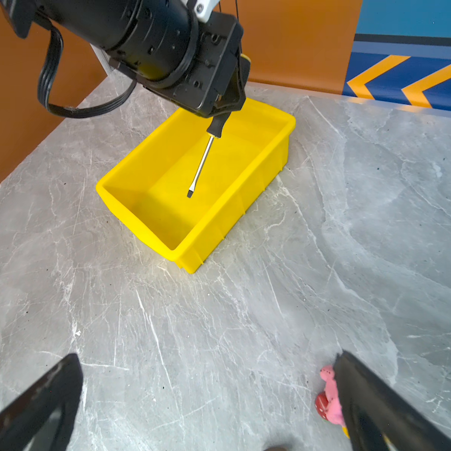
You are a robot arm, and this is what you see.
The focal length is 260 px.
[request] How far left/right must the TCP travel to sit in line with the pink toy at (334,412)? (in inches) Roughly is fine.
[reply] right by 4 inches
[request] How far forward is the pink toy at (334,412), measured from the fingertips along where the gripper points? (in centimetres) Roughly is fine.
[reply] about 6 centimetres
